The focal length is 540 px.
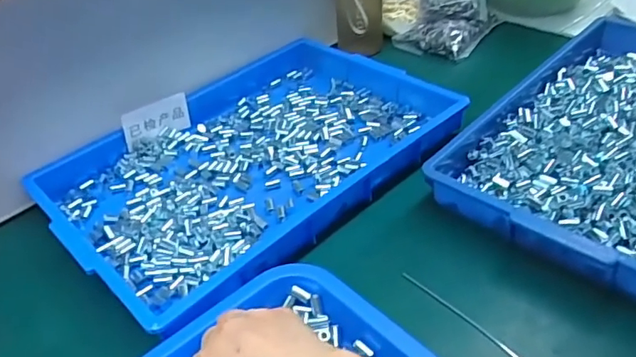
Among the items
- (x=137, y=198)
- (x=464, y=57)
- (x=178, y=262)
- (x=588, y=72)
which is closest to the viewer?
(x=178, y=262)

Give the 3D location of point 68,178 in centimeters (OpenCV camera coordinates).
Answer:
(-28.6, 0.0, 61.9)

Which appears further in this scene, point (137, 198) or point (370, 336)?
point (137, 198)

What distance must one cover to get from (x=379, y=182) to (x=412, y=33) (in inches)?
13.22

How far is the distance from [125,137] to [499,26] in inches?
22.63

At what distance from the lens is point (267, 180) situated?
0.60 metres

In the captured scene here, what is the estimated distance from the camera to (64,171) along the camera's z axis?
0.62 m

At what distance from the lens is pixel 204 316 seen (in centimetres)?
44.2

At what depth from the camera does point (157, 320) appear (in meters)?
0.42

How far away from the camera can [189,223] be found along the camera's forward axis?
54.9 centimetres

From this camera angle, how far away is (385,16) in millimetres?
831

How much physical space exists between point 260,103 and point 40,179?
280mm

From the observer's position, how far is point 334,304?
0.45 meters

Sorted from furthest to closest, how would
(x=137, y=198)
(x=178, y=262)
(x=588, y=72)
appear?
(x=588, y=72) > (x=137, y=198) > (x=178, y=262)

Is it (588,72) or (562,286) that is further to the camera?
(588,72)

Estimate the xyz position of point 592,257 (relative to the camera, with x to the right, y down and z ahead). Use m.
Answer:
(0.218, 0.062, 0.429)

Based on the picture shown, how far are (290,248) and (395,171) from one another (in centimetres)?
15.1

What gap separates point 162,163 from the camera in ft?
2.11

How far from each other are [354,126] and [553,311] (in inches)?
11.91

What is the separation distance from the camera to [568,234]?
1.541ft

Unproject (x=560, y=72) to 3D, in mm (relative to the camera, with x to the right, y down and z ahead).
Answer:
(299, -131, 667)

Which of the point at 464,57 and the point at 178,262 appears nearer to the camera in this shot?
the point at 178,262

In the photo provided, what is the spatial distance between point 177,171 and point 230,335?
0.32 m
